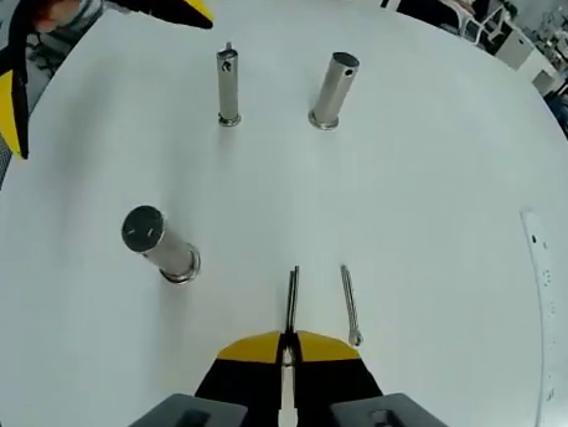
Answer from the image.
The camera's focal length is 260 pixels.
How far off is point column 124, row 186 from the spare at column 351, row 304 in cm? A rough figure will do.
about 18 centimetres

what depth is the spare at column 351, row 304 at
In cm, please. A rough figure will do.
about 16 centimetres

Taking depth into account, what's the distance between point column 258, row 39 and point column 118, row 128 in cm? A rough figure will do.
about 19 centimetres

